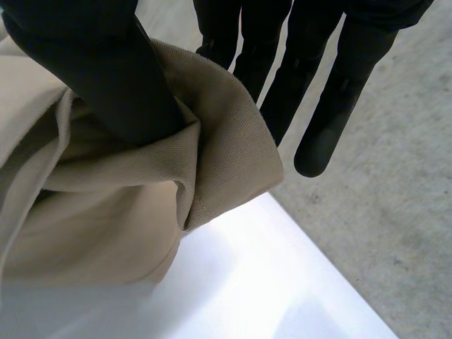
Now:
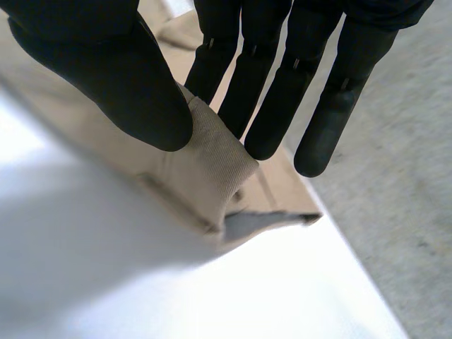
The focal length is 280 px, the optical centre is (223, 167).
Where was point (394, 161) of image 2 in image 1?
[360, 196]
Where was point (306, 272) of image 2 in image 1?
[296, 310]
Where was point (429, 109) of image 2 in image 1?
[378, 152]
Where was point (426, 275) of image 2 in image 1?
[406, 287]
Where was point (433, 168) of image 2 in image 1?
[391, 198]
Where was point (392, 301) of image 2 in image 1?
[384, 315]
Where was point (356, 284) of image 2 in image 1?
[347, 307]
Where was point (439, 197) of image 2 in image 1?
[401, 221]
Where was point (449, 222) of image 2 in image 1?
[413, 241]
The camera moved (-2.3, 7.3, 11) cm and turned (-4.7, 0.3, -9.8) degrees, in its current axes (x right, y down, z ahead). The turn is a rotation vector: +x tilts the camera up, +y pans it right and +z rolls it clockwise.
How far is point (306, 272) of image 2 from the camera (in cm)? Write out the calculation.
In image 1: (296, 310)
Lens distortion: small
Corrected for the turn = (296, 310) rotated by (4.7, -0.3, 9.8) degrees = (269, 292)
Disparity in x = 269 - 306 = -37 px
Pixels from centre = 269 - 223 = 46 px
Depth = (focal length · move right - pixels from centre · move ahead) / disparity = (280 · (-2.3) - 46 · 11) / (-37) = (-644 - 506) / (-37) = -1150 / (-37) = 31.1 cm
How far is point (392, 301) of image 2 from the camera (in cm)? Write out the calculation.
In image 1: (384, 315)
Lens distortion: small
Corrected for the turn = (384, 315) rotated by (4.7, -0.3, 9.8) degrees = (351, 310)
Disparity in x = 351 - 392 = -41 px
Pixels from centre = 351 - 223 = 128 px
Depth = (focal length · move right - pixels from centre · move ahead) / disparity = (280 · (-2.3) - 128 · 11) / (-41) = (-644 - 1408) / (-41) = -2052 / (-41) = 50.0 cm
